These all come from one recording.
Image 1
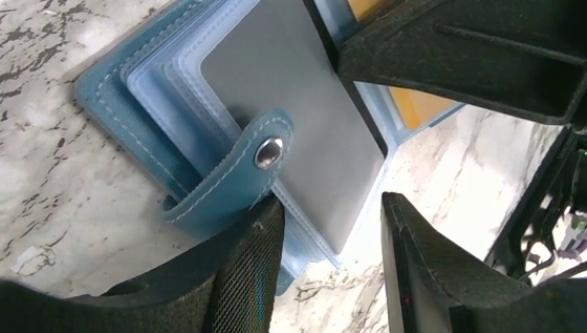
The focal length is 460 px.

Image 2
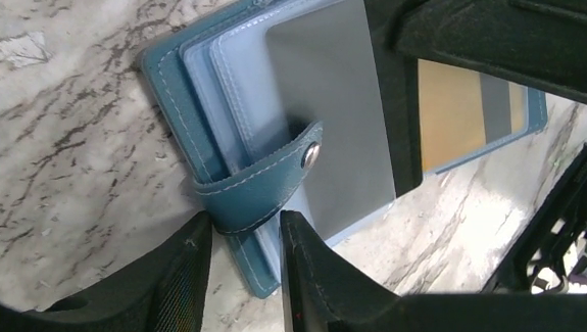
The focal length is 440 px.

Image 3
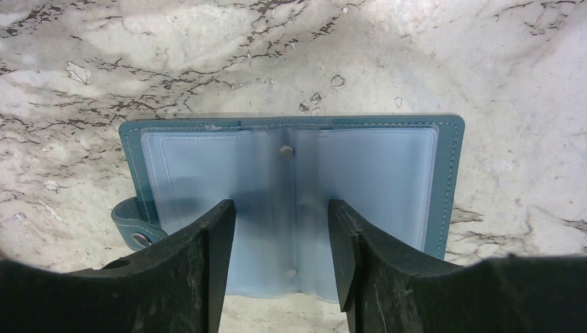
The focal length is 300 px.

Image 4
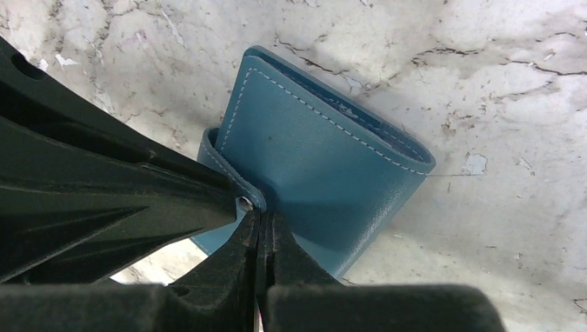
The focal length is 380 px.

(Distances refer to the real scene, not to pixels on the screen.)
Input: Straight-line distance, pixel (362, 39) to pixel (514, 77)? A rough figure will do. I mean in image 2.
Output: 2 in
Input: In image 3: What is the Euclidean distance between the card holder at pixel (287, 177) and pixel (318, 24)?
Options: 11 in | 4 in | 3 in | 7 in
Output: 3 in
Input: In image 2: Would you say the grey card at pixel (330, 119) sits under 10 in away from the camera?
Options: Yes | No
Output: Yes
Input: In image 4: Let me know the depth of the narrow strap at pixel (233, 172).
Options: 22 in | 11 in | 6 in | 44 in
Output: 6 in
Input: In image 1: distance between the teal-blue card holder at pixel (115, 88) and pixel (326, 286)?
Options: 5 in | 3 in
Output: 5 in
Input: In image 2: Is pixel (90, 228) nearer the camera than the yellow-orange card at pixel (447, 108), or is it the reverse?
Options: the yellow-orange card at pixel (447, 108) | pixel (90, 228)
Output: pixel (90, 228)
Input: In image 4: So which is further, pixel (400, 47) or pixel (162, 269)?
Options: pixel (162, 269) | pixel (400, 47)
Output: pixel (162, 269)
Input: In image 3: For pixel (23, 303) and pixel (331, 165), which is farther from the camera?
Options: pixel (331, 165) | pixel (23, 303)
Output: pixel (331, 165)
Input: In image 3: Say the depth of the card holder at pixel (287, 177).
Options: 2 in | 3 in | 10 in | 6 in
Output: 6 in
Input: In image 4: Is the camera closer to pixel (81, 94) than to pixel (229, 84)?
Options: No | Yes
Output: No
